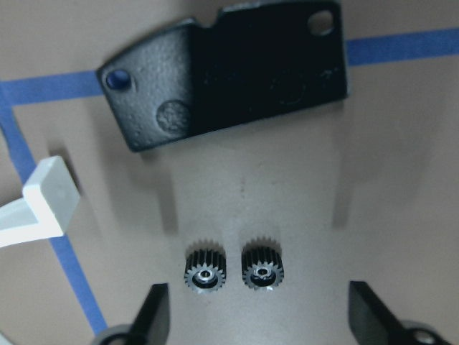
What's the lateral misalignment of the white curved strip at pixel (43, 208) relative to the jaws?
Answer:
About 8.5 centimeters to the left, I think.
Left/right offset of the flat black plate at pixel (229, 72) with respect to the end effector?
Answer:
Best guess: 1.3 centimeters to the left.
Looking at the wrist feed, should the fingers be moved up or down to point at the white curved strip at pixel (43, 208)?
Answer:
Up, in its own frame.
